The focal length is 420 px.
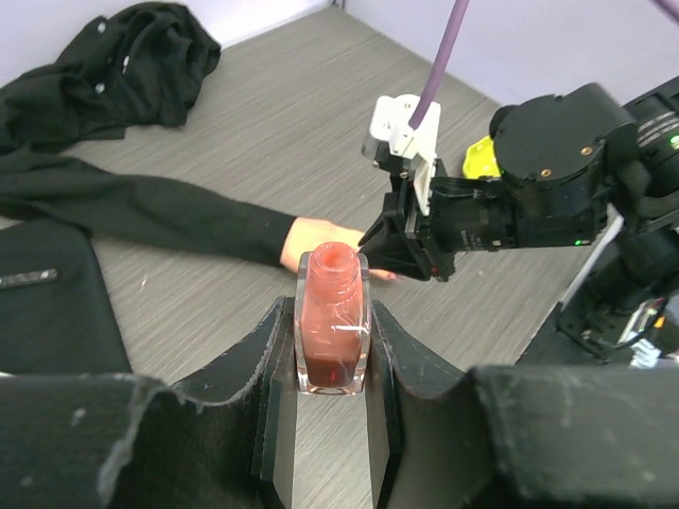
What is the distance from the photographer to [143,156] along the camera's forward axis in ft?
1.923

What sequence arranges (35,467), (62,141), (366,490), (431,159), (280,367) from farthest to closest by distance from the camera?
(62,141) > (366,490) > (431,159) > (280,367) > (35,467)

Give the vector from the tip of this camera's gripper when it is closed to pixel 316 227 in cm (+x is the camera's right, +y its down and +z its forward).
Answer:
(-2.5, -5.3, 35.2)

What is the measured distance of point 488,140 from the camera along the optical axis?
0.676 m

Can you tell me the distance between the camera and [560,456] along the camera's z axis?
30mm

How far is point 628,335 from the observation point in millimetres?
516

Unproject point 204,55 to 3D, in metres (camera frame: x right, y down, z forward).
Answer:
(-0.219, -0.323, 0.664)

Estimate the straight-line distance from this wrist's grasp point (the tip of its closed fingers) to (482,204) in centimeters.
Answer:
19.3

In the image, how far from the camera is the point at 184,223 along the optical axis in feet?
1.587

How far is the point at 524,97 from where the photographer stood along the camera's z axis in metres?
0.759

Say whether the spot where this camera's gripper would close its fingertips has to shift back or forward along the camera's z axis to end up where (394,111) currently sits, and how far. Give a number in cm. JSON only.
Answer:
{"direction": "forward", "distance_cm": 12.1}

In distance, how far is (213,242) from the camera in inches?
19.19

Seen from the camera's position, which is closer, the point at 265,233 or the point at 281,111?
the point at 265,233

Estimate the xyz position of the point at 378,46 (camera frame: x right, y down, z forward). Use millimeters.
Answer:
(75, -420, 825)

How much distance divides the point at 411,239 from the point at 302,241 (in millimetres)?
196

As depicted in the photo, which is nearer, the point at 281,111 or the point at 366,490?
the point at 366,490

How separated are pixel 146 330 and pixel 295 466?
0.212m

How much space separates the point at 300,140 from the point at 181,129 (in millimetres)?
179

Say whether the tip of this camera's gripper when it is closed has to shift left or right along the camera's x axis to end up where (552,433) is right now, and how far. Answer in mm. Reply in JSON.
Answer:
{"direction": "right", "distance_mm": 19}

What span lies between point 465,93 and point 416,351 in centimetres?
77.9

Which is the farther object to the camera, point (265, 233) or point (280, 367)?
point (265, 233)

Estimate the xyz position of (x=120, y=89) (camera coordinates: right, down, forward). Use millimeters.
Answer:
(-316, -240, 592)

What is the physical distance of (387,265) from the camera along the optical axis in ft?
1.274

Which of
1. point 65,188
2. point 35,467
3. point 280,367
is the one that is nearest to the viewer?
point 35,467

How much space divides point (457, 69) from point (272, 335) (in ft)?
2.772

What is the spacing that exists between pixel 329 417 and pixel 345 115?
0.482 metres

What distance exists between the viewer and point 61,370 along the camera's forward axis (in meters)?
0.407
